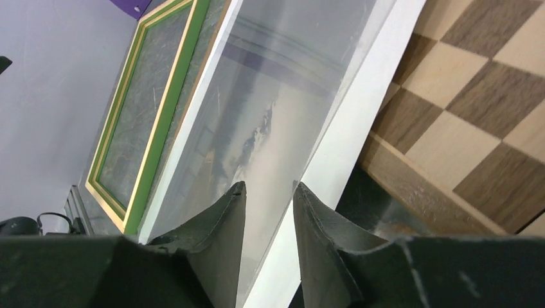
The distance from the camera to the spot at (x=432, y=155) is 14 cm.
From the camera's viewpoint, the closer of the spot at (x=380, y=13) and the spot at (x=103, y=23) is the spot at (x=380, y=13).
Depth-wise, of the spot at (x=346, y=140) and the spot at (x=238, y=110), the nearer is the spot at (x=346, y=140).
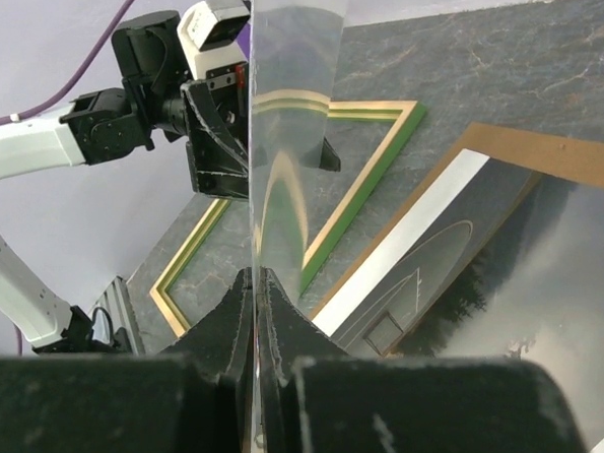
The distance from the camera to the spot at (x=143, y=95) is 43 cm.
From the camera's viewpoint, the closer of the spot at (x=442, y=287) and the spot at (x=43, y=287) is the spot at (x=442, y=287).
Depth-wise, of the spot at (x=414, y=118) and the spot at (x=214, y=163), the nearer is the spot at (x=214, y=163).
